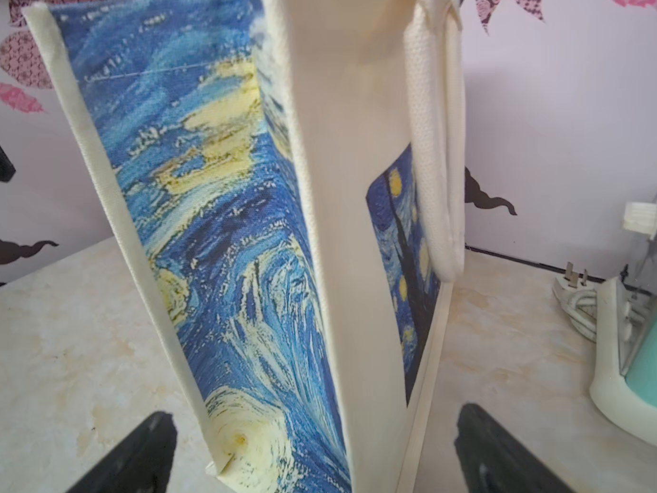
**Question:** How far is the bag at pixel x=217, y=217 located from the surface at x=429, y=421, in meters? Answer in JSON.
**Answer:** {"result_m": 0.255}

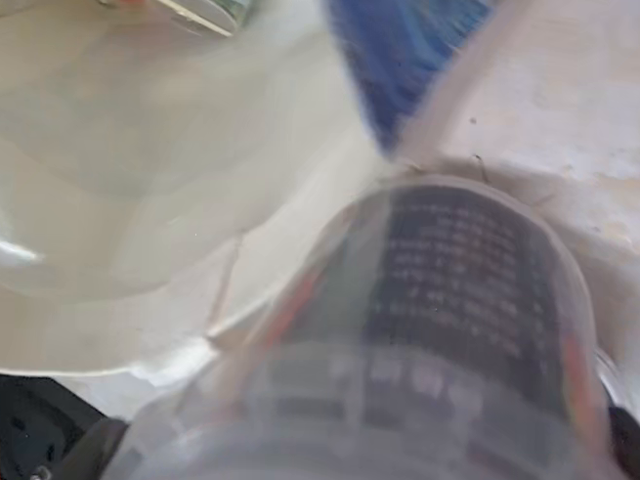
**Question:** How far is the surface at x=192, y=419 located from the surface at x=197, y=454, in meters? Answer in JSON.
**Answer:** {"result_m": 0.004}

